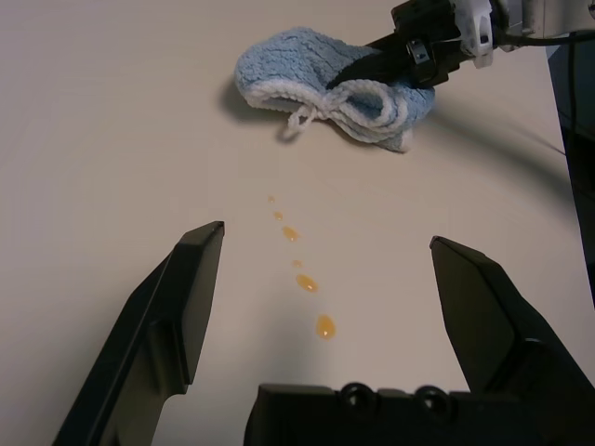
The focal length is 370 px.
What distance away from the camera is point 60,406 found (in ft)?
0.546

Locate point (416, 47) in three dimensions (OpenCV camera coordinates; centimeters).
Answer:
(9.1, -13.5, 27.7)

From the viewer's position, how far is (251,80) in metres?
0.269

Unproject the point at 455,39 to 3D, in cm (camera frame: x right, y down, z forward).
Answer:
(11.9, -14.1, 27.6)

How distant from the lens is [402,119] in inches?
11.44

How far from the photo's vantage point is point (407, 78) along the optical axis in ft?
0.978

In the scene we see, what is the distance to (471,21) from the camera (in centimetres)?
25.8

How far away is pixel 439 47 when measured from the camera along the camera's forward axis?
28.0 centimetres

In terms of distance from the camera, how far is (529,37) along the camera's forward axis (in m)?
0.265

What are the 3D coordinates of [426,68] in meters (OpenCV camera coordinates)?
(0.099, -0.120, 0.280)

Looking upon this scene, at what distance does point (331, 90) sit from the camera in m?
0.299

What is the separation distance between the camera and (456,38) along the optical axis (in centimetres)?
27.5
